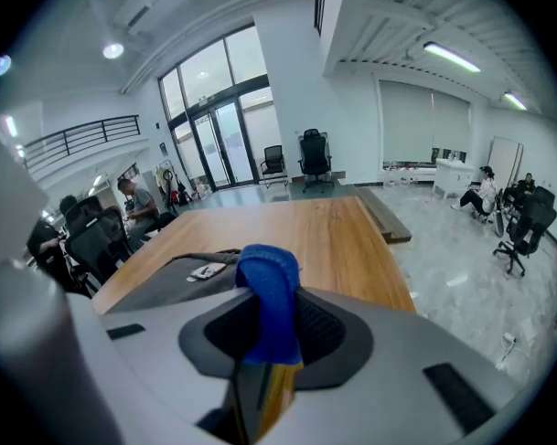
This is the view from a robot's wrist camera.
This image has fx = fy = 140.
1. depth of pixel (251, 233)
0.46 m
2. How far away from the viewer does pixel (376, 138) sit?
2.46 m
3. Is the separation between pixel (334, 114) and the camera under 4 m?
yes
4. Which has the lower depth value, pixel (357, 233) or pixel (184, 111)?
pixel (357, 233)
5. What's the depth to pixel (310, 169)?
2.60 m
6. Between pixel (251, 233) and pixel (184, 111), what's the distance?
5.15 m
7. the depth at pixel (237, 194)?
3.59 m
